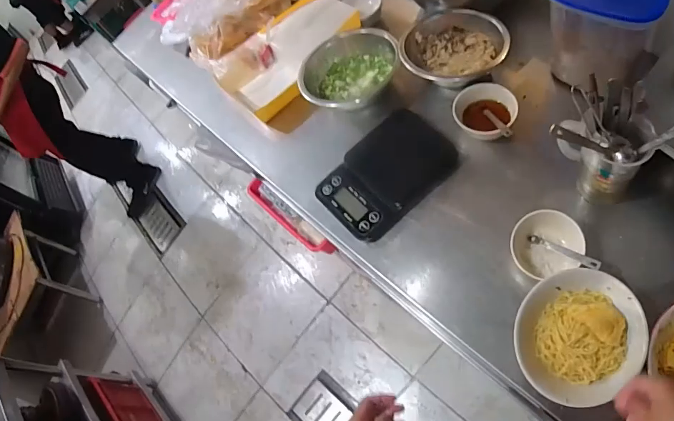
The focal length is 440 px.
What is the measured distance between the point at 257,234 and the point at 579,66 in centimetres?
142.0

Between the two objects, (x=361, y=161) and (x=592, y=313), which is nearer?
(x=592, y=313)

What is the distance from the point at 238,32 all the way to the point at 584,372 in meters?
0.911

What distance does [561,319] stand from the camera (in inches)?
17.63

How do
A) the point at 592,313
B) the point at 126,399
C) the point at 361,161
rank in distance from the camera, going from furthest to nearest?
the point at 126,399 → the point at 361,161 → the point at 592,313

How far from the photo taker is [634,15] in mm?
443

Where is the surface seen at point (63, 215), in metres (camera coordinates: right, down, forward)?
(-1.546, -0.057, 2.124)

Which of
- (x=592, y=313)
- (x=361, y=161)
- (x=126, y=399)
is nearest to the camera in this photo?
(x=592, y=313)

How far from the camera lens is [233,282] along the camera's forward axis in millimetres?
1708

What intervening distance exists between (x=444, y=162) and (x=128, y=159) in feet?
6.764

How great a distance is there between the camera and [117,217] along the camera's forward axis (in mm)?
2173

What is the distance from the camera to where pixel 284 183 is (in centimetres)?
71.9

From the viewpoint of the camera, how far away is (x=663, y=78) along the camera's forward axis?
49.3 centimetres

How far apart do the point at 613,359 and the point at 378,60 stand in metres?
0.599

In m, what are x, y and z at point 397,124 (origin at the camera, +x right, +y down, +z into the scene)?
(0.087, -0.131, 0.652)

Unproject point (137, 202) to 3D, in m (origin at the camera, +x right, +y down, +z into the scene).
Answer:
(-1.039, -0.081, 2.129)

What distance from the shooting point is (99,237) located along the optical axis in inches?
85.44

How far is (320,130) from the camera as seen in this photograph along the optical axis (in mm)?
748

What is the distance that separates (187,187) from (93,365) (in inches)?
38.76

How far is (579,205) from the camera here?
57.3 centimetres

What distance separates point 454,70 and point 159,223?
172.9cm
